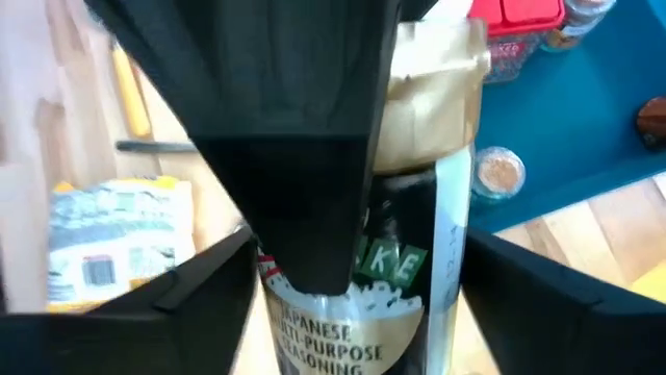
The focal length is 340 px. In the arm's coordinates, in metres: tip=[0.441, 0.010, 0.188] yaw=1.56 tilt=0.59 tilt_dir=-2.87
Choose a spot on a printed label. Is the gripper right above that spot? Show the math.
Printed label: at (354, 333)
Where the gripper would land: (364, 243)
Gap right in the image: about -0.001 m
Gap up in the image: about -0.023 m
Image right, in the arm's axes = (cos(yaw), sin(yaw)) = (cos(1.56), sin(1.56)) = (0.011, 1.000)
Image up, in the arm's axes = (-sin(yaw), cos(yaw)) = (-1.000, 0.011)
Move = gap right * image right + gap up * image up = -0.001 * (0.011, 1.000) + (-0.023) * (-1.000, 0.011) = (0.023, -0.001) m
New position = tip + move = (0.441, 0.010) + (0.023, -0.001) = (0.464, 0.009) m
Distance to move = sqrt(0.023^2 + (-0.001)^2) = 0.023 m
Lined up (within 0.02 m)? 0.023 >= 0.02, so no
